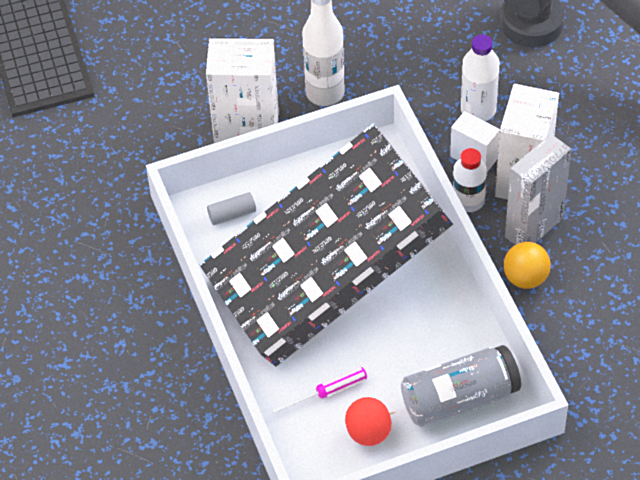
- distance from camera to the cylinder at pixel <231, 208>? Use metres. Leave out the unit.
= 3.00
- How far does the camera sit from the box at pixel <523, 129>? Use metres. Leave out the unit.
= 2.91
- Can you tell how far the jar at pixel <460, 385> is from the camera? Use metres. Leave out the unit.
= 2.77
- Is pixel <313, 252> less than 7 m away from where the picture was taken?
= yep
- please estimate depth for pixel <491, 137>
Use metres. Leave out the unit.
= 3.01
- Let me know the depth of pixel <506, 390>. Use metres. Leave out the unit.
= 2.79
